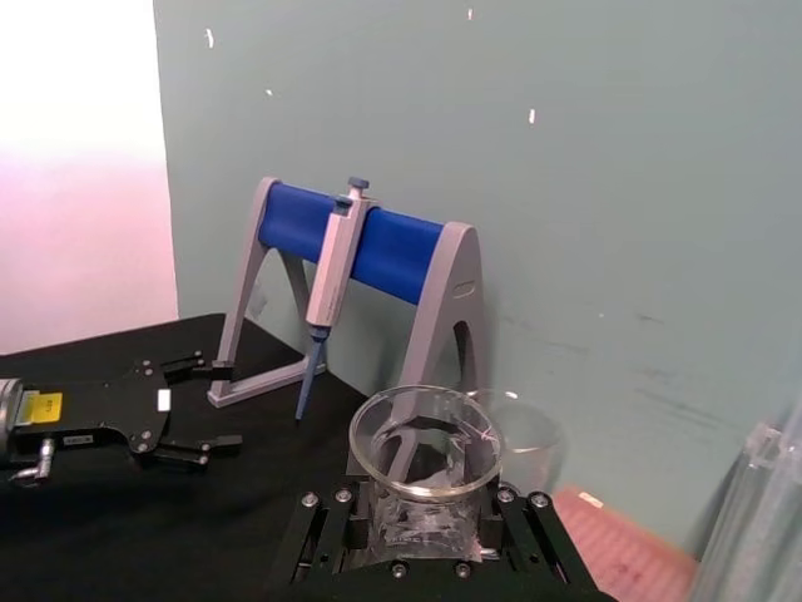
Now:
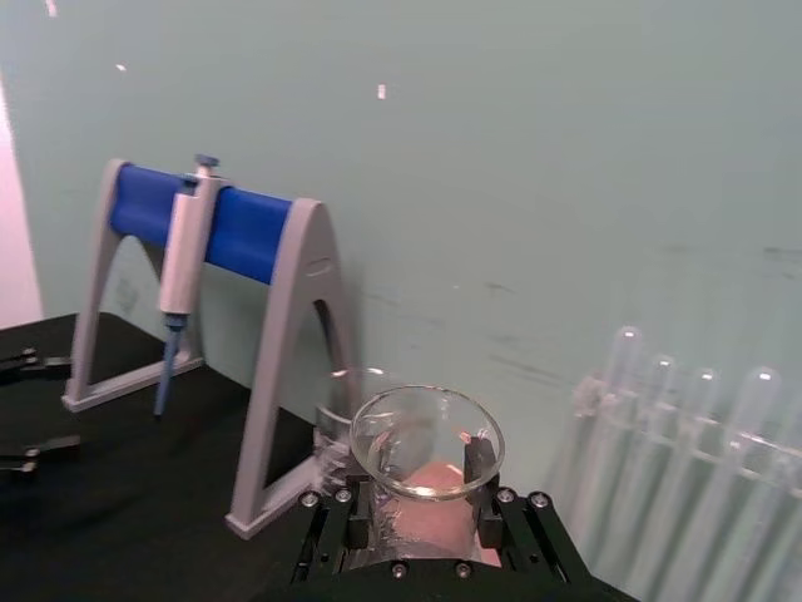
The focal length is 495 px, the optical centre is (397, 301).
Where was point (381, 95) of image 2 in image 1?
[531, 121]
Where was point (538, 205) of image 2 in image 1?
[705, 235]
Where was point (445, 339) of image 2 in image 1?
[585, 367]
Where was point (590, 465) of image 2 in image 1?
[753, 519]
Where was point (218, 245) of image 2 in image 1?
[363, 262]
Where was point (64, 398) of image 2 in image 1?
[209, 393]
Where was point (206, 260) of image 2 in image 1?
[351, 276]
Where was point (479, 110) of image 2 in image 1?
[641, 135]
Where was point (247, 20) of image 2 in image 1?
[395, 47]
